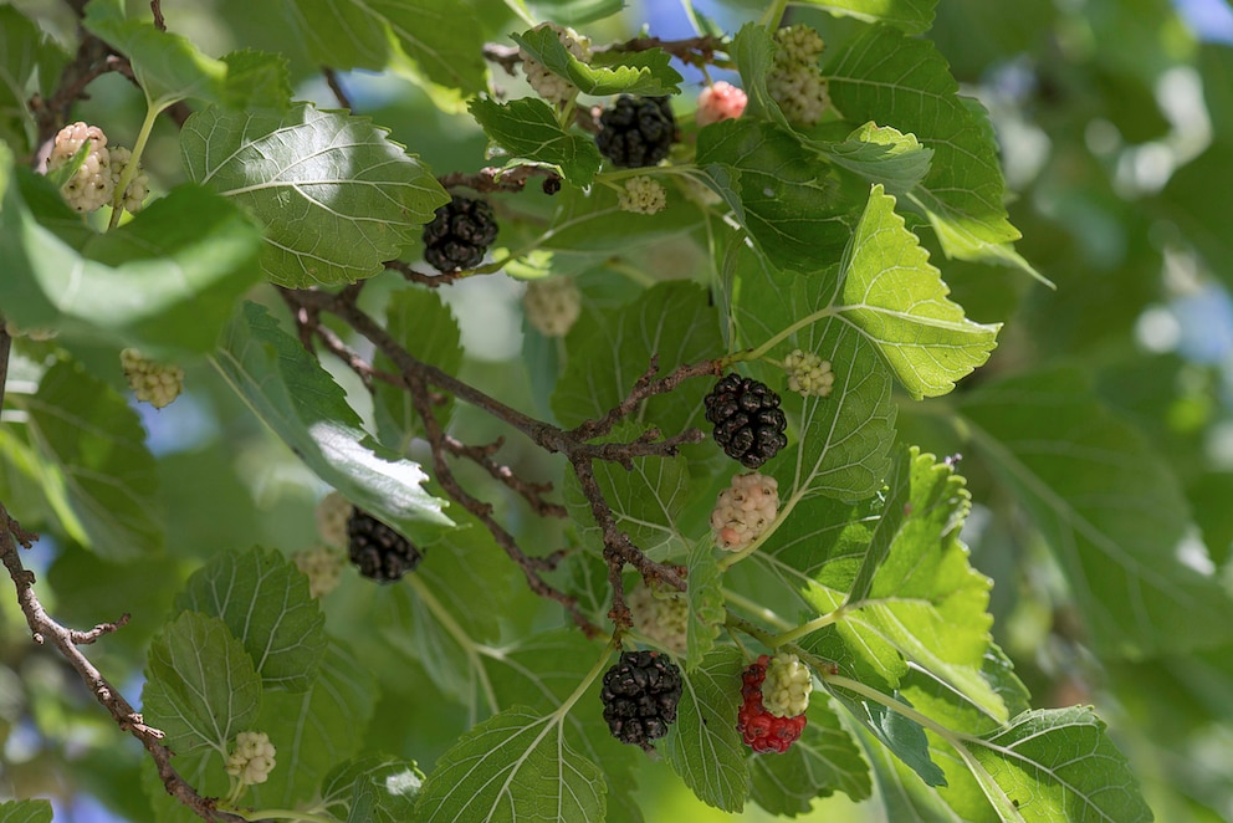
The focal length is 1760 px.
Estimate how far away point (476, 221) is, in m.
0.350
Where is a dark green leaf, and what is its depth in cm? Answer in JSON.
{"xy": [322, 423], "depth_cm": 28.9}
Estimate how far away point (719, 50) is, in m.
0.354
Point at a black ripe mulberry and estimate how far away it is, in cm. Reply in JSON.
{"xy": [746, 419], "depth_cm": 30.6}
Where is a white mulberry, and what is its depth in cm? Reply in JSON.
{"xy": [798, 76], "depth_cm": 33.7}
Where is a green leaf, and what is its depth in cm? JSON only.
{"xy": [315, 188], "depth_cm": 30.8}
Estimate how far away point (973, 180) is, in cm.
32.8
